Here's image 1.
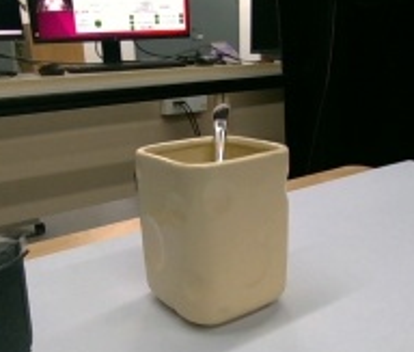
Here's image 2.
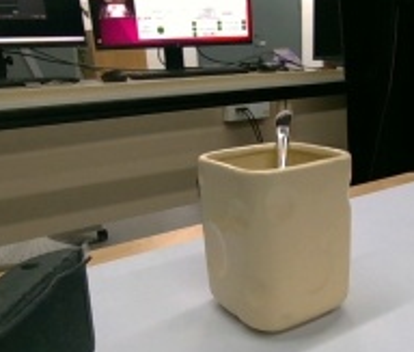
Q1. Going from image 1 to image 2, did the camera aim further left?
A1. yes

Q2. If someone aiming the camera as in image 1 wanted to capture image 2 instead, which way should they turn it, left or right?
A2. left

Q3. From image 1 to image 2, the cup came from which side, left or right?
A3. left

